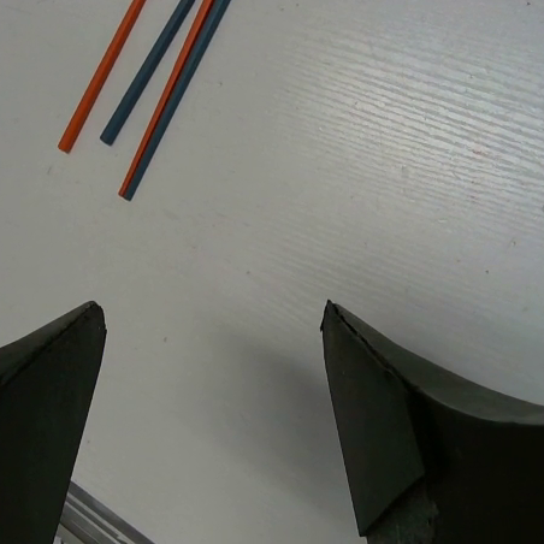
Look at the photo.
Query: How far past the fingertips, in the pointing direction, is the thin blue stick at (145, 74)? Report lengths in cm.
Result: 18.9 cm.
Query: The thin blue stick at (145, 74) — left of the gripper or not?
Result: Yes.
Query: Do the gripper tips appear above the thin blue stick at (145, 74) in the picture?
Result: No.
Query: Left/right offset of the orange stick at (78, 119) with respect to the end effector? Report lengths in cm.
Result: Left: 9.7 cm.
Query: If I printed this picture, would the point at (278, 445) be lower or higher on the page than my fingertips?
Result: Lower.
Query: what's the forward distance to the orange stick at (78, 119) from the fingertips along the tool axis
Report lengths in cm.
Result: 18.7 cm.
